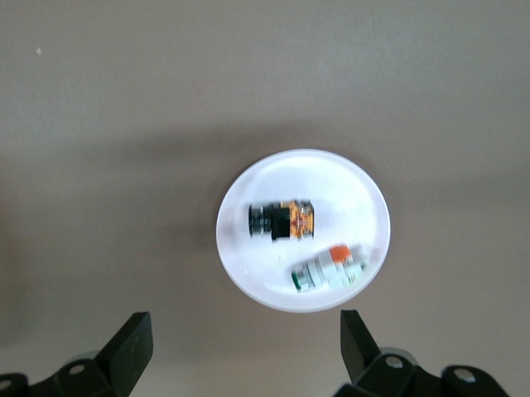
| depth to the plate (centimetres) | 35.2 |
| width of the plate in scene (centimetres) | 18.8 |
